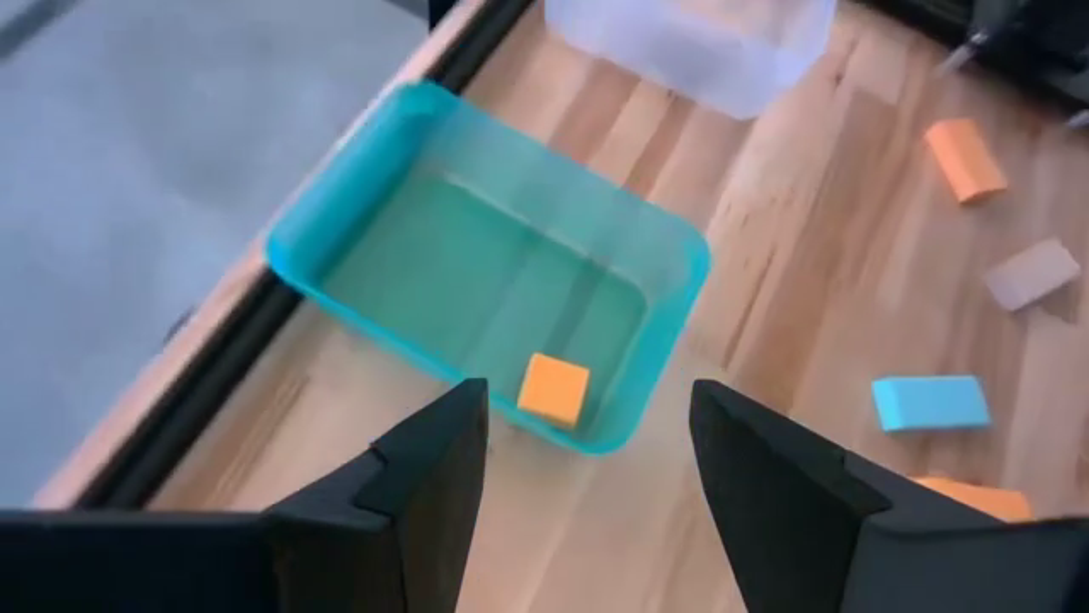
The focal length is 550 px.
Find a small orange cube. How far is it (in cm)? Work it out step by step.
Pixel: (553, 390)
Opposite edges: (523, 380), (584, 401)
Size in the image = sqrt((584 - 523)^2 + (401 - 380)^2) = 65 px
True size: about 3.2 cm
Depth = focal length * true size / size in the image = 550 * 3.2 / 65 = 27.1 cm
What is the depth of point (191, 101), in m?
1.399
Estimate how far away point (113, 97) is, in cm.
137.4
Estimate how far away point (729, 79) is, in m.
0.364
